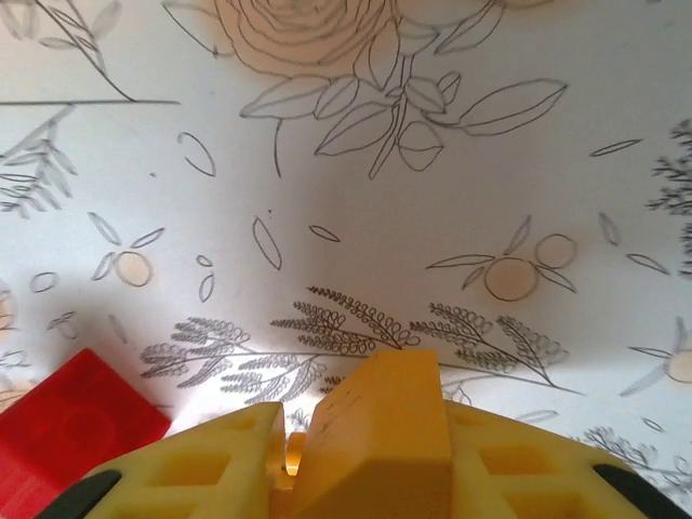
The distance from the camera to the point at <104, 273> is 10.4 cm.
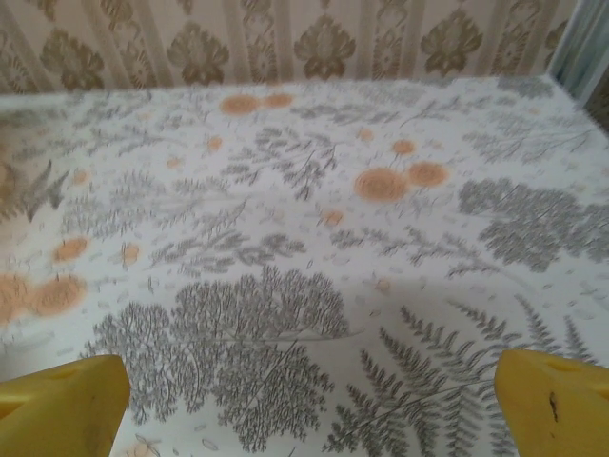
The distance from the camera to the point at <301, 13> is 38.2 cm.
